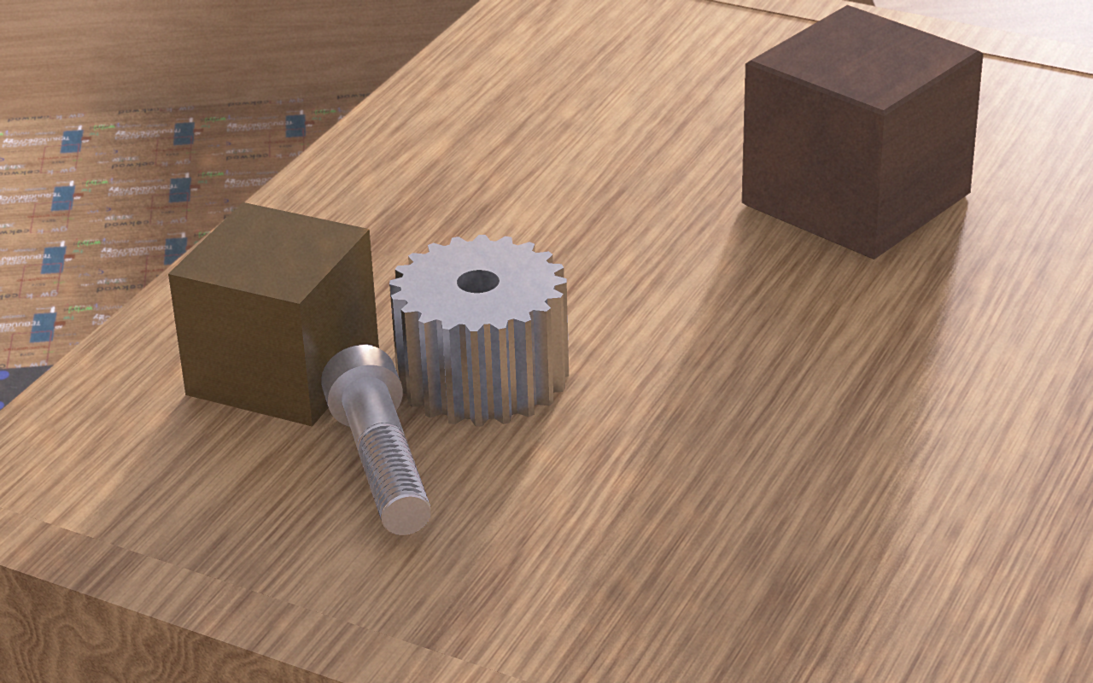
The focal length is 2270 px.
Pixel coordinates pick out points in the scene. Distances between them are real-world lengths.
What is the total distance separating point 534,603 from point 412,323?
70mm

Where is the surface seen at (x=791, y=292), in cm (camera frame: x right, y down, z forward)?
(5.4, -1.1, 50.4)

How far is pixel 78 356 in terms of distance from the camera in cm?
49.0

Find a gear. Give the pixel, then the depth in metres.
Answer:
[480,329], 0.453 metres

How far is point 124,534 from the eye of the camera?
0.439m

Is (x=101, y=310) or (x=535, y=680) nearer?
(x=535, y=680)

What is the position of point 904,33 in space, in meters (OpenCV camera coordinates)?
(0.082, -0.071, 0.522)

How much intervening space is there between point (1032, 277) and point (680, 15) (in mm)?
152

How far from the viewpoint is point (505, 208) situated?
0.536 m

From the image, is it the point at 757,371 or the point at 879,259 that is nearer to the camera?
the point at 757,371

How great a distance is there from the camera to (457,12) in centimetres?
324.2

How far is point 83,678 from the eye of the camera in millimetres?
439

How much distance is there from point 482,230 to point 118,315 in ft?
0.283

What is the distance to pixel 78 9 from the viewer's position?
318.1 cm

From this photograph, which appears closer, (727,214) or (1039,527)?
(1039,527)

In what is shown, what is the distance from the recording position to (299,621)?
1.367 feet

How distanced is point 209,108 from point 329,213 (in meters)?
2.788

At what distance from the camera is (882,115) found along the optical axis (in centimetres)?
49.2
